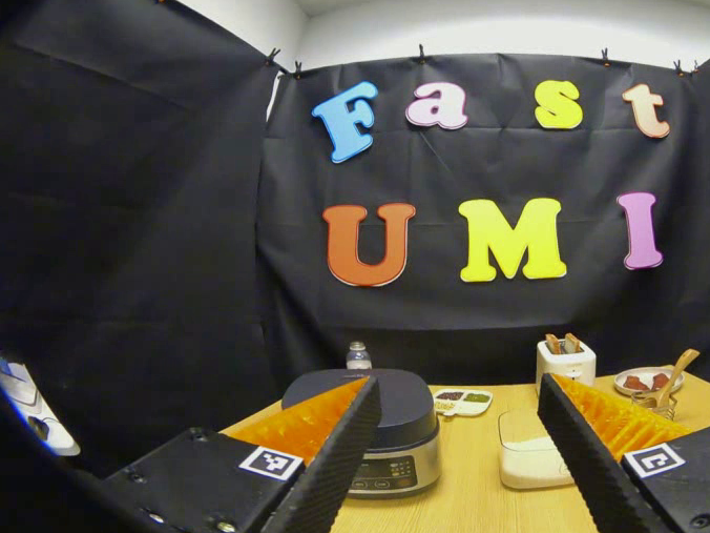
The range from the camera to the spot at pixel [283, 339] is 119.8 centimetres.
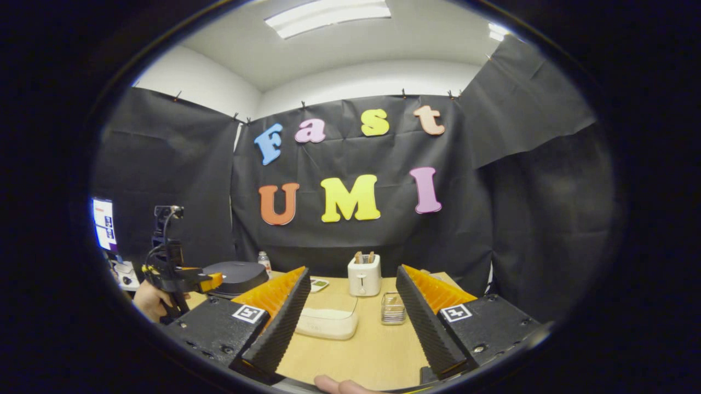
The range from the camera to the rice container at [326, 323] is 31.9 centimetres.
